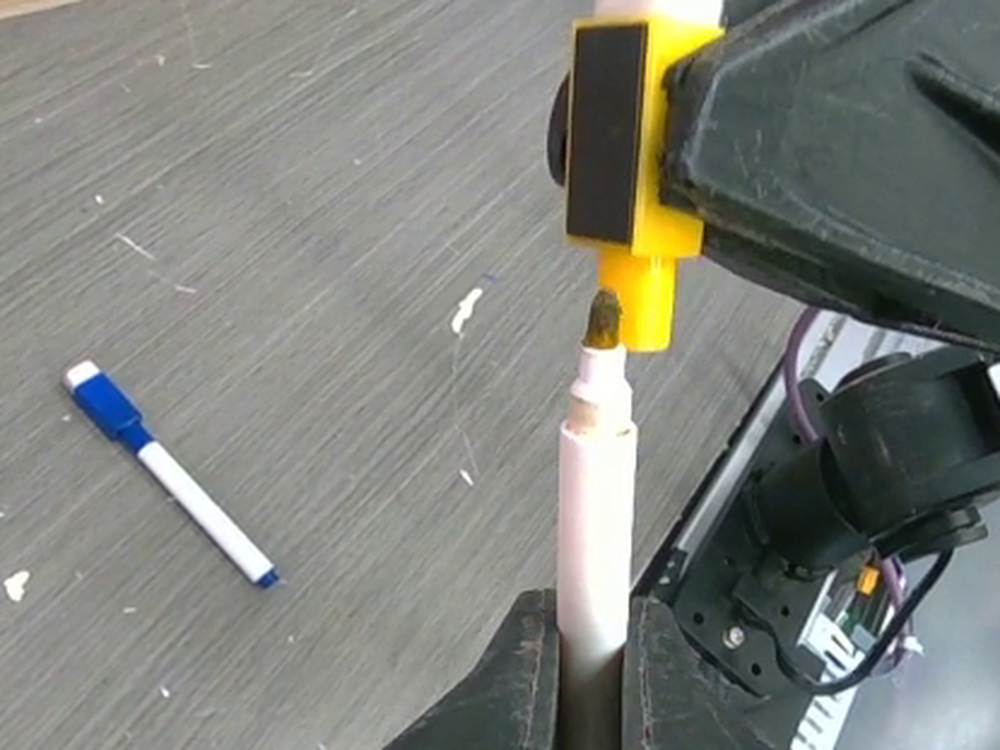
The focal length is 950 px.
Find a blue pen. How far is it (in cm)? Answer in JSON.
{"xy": [97, 396], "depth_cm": 35.5}
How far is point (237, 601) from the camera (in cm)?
36.6
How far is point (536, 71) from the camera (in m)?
0.560
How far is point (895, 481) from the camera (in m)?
0.402
